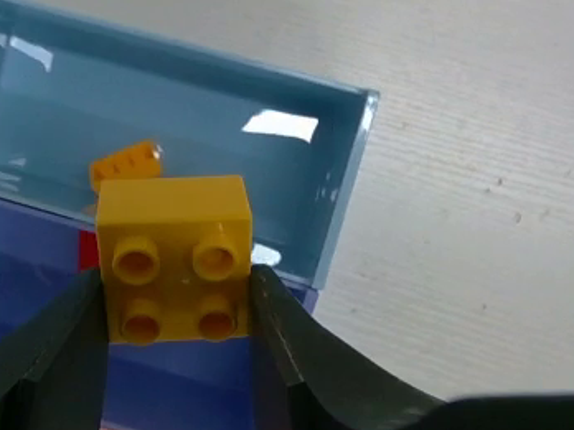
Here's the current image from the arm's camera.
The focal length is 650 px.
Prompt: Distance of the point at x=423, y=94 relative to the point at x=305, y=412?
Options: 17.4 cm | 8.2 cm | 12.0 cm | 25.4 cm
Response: 25.4 cm

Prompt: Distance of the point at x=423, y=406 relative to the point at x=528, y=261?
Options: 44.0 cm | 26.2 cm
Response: 26.2 cm

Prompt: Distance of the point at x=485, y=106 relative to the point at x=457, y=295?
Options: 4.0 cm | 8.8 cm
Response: 8.8 cm

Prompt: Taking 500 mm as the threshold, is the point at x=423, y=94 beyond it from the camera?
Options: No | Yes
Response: No

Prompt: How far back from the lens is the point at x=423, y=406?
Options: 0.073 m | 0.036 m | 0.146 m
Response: 0.073 m

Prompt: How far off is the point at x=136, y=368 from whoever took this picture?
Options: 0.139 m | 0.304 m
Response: 0.304 m

